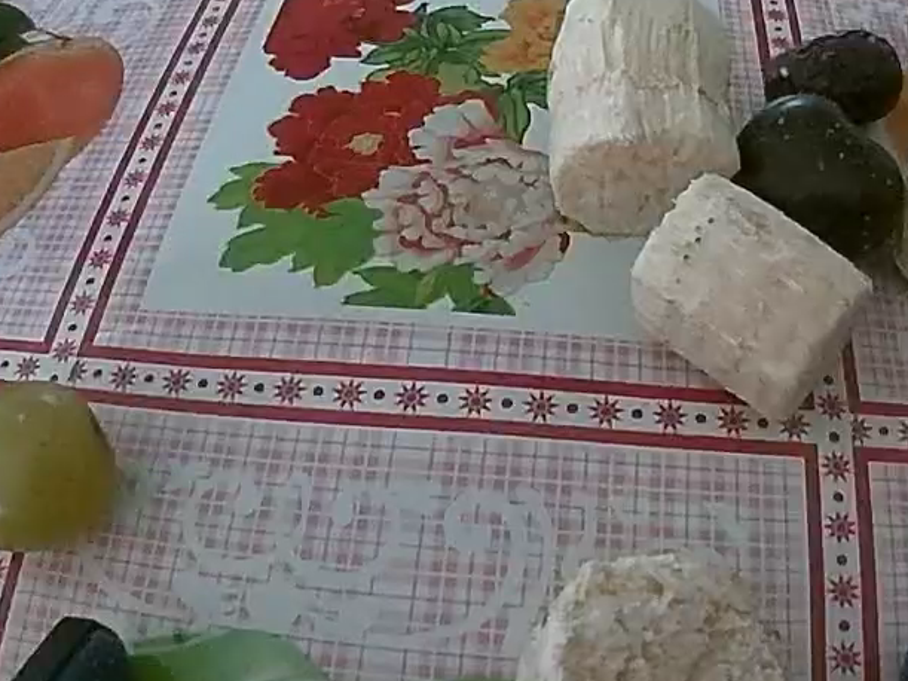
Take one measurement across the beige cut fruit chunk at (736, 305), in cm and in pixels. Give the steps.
Physical size ~ 2.4 cm
Edges: (694, 365), (795, 222)
Size in the image = sqrt((795 - 694)**2 + (365 - 222)**2) = 175 px
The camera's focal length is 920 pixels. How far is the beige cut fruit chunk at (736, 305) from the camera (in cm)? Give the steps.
Depth = focal length * physical size / size in the image = 920 * 2.4 / 175 = 12.6 cm
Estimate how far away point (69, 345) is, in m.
0.135
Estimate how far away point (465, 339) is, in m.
0.135
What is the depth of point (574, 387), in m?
0.131
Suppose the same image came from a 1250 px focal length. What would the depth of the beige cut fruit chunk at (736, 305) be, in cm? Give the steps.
Depth = focal length * physical size / size in the image = 1250 * 2.4 / 175 = 17.1 cm
